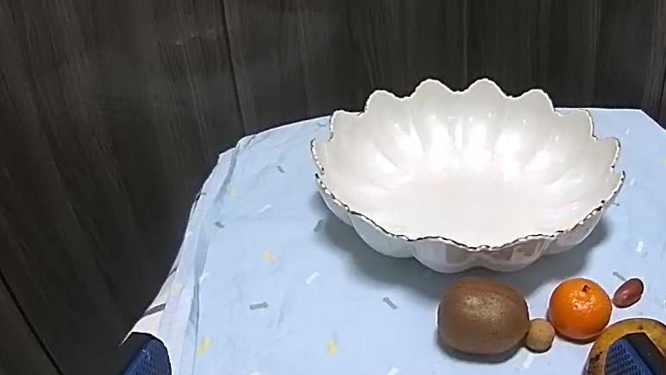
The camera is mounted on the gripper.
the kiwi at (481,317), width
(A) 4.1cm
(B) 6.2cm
(B) 6.2cm
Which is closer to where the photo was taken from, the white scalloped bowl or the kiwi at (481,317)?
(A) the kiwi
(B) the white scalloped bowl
(A) the kiwi
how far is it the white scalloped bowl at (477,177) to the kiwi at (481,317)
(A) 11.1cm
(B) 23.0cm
(B) 23.0cm
